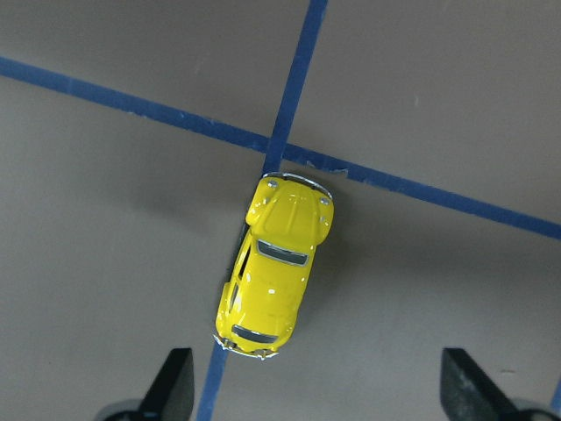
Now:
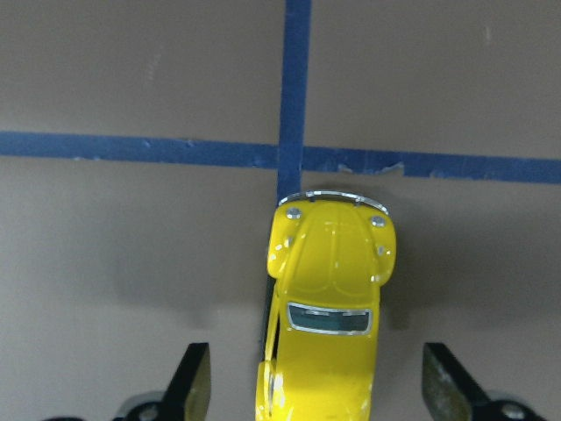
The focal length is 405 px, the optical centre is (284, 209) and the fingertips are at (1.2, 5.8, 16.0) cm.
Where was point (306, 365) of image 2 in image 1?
[262, 278]
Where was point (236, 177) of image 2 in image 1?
[237, 152]
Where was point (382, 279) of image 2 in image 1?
[319, 239]
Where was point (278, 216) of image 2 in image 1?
[262, 183]
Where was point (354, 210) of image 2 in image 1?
[311, 191]
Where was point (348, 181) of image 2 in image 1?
[311, 173]
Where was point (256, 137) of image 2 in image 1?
[257, 129]
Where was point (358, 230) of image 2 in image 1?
[311, 204]
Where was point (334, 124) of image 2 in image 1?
[309, 132]
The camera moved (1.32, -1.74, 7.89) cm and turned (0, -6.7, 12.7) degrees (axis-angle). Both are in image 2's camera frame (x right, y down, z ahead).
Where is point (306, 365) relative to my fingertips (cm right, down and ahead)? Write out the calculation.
Same point in image 1: (262, 278)
Lens distortion: small
Corrected for the turn = (262, 278) rotated by (0, 6.7, -12.7) degrees = (325, 276)
Parallax in y = 276 − 365 = -89 px
Pixels from centre = 276 − 209 = 67 px
Depth = (focal length × move down − pixels from centre × move ahead) ÷ parallax = (405 × (-1.74) − 67 × 7.89) ÷ (-89) = (-704.7 − 528.63) ÷ (-89) = -1233.33 ÷ (-89) = 13.9 cm
Right of the camera = (x − centre x) × depth ÷ focal length = (306 − 284) × 13.9 ÷ 405 = 0.8 cm
Down from the camera = (y − centre y) × depth ÷ focal length = (365 − 209) × 13.9 ÷ 405 = 5.4 cm
Offset = (right, down, depth) − fingertips = (0.8, 5.4, 13.9) − (1.2, 5.8, 16.0) = (-0.4, -0.4, -2.1) cm
Would closing now pinch that exact spot? yes
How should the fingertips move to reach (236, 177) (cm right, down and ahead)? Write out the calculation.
Same point in image 1: (237, 152)
Lens distortion: small
Corrected for the turn = (237, 152) rotated by (0, 6.7, -12.7) degrees = (273, 159)
Parallax in x = 273 − 236 = 37 px
Pixels from centre = 273 − 284 = -11 px
Depth = (focal length × move right − pixels from centre × move ahead) ÷ parallax = (405 × 1.32 − (-11) × 7.89) ÷ 37 = (534.6 − (-86.79)) ÷ 37 = 621.39 ÷ 37 = 16.8 cm
Right of the camera = (x − centre x) × depth ÷ focal length = (236 − 284) × 16.8 ÷ 405 = -2.0 cm
Down from the camera = (y − centre y) × depth ÷ focal length = (177 − 209) × 16.8 ÷ 405 = -1.3 cm
Offset = (right, down, depth) − fingertips = (-2.0, -1.3, 16.8) − (1.2, 5.8, 16.0) = (-3.2, -7.1, 0.8) cm
Would closing now pinch that exact spot? no
